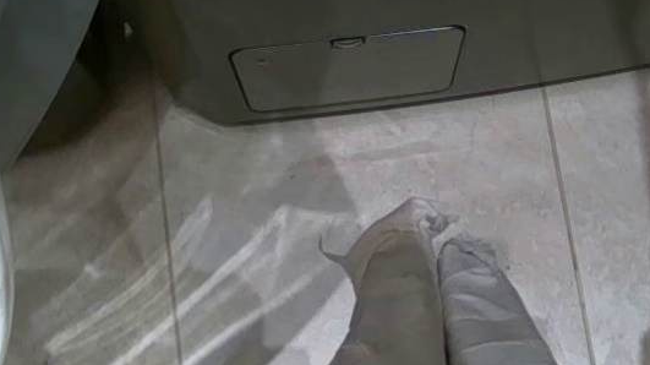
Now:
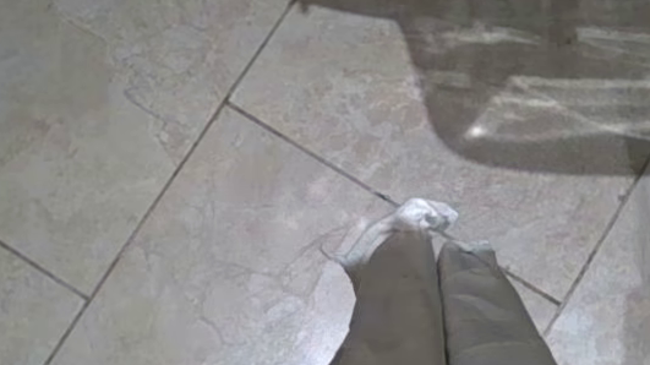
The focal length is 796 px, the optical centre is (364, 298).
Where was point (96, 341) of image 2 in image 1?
out of view
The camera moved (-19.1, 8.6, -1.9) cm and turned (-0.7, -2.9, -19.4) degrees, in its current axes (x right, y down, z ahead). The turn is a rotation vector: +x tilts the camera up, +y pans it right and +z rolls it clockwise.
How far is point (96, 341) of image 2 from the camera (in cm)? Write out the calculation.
In image 1: out of view, so can't triangulate
Depth ≈ 65.3 cm
